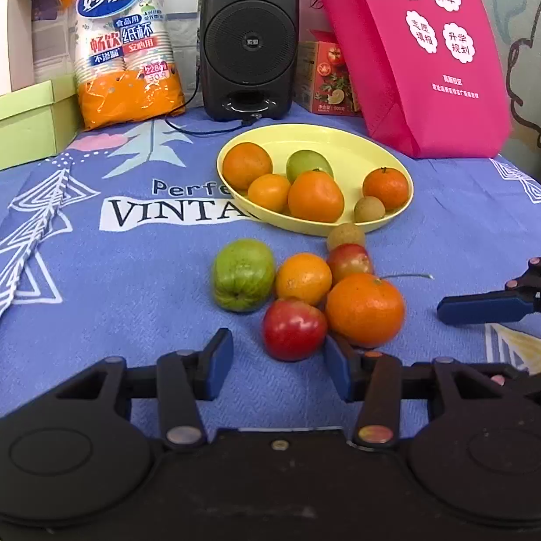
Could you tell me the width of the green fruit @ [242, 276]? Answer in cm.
about 3.5 cm
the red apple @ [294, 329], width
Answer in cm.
about 3.2 cm
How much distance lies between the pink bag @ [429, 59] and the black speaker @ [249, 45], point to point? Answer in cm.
about 24.6 cm
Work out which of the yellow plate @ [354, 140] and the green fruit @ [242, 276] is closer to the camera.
the green fruit
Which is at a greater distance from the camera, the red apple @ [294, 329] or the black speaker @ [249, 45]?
the black speaker
